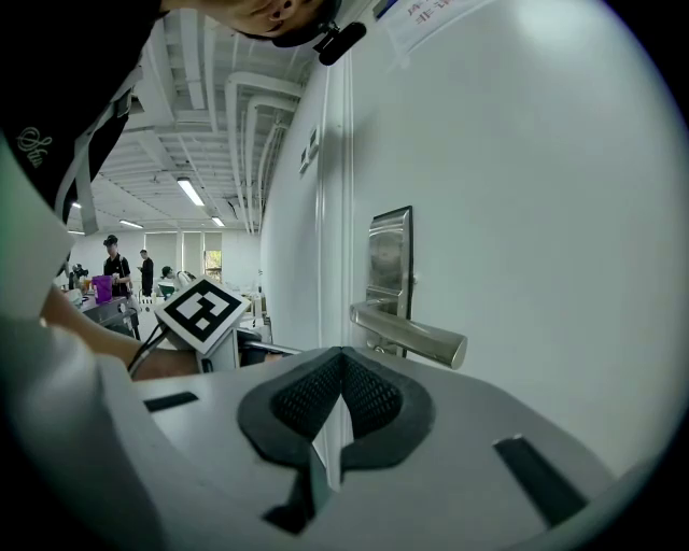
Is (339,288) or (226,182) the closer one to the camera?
(339,288)

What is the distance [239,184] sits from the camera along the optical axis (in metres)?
1.927

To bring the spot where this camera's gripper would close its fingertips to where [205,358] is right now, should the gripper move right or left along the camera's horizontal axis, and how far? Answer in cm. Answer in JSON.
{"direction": "left", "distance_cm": 9.0}

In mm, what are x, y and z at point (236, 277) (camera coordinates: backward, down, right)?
(-4163, 230, -3039)

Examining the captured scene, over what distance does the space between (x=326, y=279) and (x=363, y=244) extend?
120 mm

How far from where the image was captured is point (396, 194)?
0.193 meters

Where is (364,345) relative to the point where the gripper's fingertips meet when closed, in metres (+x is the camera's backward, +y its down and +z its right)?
(-0.145, 0.074, 0.043)

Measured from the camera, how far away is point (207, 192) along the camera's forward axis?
245.6 centimetres

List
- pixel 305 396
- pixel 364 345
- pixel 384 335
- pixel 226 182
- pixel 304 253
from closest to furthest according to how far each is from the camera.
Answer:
pixel 305 396
pixel 384 335
pixel 364 345
pixel 304 253
pixel 226 182

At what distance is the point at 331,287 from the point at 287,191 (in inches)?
31.04

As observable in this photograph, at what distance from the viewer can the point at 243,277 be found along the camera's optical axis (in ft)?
13.856

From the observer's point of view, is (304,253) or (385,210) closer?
(385,210)

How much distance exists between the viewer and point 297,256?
2.091 feet

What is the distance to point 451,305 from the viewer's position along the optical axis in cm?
13.6

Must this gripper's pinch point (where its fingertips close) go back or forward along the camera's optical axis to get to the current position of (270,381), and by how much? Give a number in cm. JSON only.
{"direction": "back", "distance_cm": 4.9}

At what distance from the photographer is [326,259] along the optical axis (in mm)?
336

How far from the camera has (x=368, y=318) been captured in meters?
0.162

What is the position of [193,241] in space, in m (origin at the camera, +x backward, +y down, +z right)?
(-3.816, -0.824, -4.471)

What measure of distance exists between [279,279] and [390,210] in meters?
1.106

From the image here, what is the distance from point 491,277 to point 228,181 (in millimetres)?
3433

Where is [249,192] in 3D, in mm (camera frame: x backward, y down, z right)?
(-2193, -1203, -1456)

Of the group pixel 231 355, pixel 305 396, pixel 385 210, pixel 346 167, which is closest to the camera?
pixel 305 396

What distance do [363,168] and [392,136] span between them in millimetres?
74

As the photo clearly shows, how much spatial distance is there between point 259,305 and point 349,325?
281.7 centimetres

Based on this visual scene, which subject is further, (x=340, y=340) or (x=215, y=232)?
(x=215, y=232)

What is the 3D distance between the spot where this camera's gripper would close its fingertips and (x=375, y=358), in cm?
3.4

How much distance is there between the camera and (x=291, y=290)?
764 millimetres
